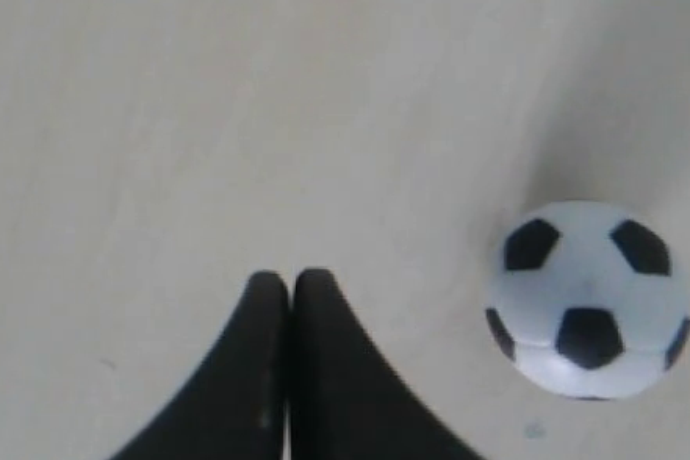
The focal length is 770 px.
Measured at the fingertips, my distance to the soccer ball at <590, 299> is 0.046 meters.
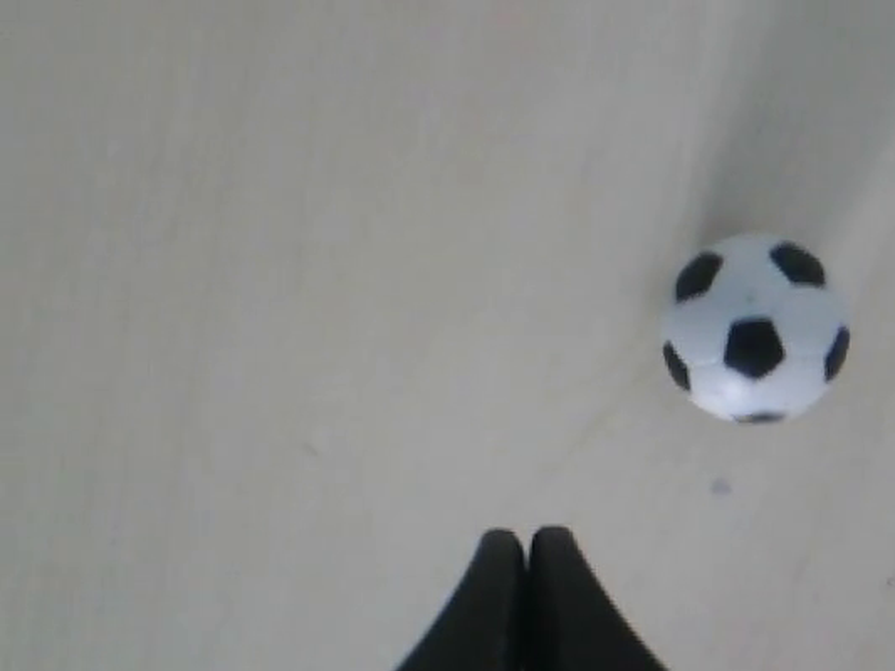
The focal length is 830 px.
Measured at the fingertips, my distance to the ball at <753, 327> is 0.057 meters.
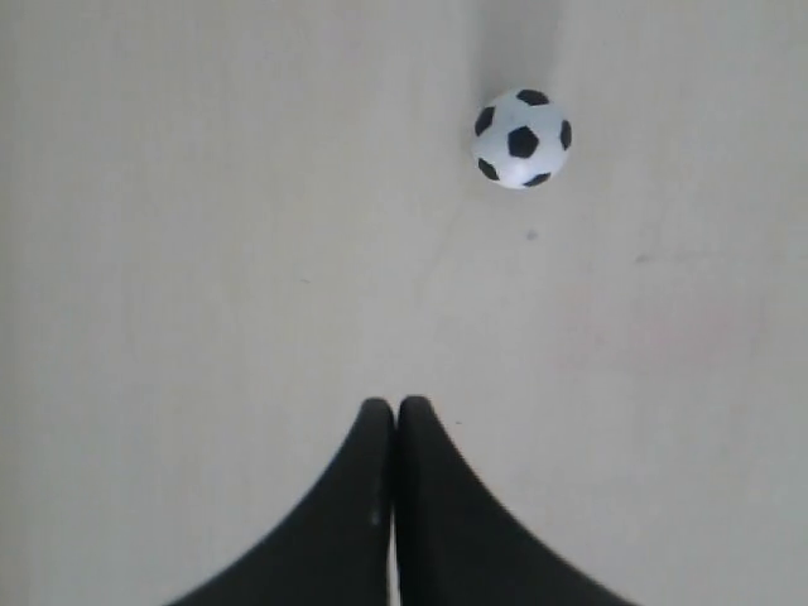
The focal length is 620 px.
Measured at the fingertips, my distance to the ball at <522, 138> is 0.122 meters.
